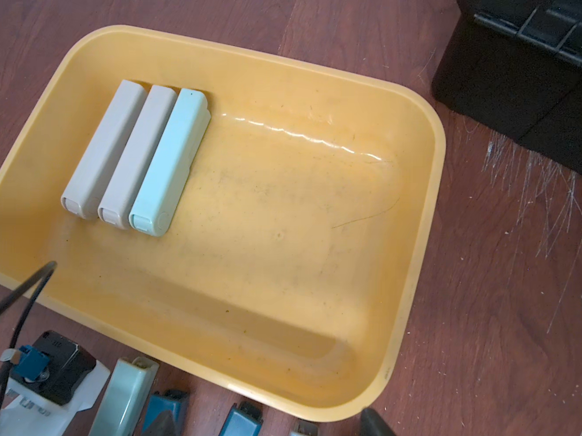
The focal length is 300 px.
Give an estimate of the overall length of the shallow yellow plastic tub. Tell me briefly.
Around 14 inches, longest side.
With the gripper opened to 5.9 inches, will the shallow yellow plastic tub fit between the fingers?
No
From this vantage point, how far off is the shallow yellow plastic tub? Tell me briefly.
11 inches, roughly.
